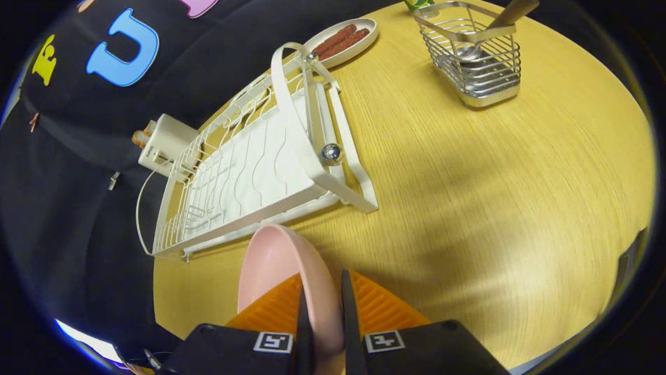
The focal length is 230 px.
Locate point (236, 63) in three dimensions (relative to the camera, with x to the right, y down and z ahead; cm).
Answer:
(-30.8, -45.6, 57.9)

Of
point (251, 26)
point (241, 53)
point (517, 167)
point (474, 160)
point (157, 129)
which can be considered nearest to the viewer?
point (517, 167)

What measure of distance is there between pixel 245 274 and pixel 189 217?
12.19 inches

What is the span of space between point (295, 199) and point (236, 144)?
1.145 ft

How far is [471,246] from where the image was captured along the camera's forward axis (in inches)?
5.31

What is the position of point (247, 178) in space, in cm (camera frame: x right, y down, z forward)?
(-14.0, -1.7, 35.2)

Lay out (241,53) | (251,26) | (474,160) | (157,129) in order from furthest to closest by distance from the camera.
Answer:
(241,53)
(251,26)
(157,129)
(474,160)

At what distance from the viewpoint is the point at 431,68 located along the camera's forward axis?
22.7cm

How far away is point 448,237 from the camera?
0.487 ft

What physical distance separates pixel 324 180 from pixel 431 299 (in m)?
0.12

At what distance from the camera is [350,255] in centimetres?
19.0

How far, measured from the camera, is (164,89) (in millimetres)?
559

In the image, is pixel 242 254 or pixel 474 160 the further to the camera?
pixel 242 254

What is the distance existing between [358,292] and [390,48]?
14.95 inches

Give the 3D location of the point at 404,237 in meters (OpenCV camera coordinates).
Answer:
(0.057, 0.046, 0.169)

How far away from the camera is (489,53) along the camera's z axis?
0.17 metres

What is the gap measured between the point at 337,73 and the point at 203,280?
47.1cm

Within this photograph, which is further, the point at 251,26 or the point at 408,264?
the point at 251,26

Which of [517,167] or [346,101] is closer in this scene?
[517,167]

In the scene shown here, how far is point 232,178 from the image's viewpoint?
386mm

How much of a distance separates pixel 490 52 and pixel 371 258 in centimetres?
29.7

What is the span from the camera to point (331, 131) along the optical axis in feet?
0.89

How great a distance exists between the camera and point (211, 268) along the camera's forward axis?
315 mm
